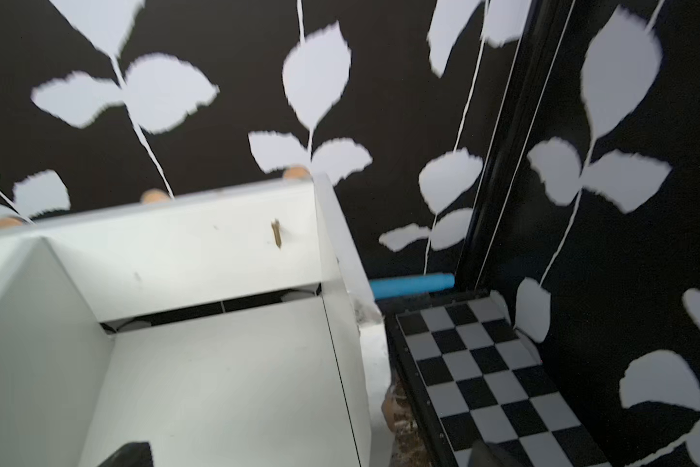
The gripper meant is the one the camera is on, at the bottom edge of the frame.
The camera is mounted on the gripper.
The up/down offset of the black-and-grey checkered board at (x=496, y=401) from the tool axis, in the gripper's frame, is 242 mm down.
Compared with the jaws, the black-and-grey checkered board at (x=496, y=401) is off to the right.
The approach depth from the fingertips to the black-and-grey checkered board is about 246 mm.
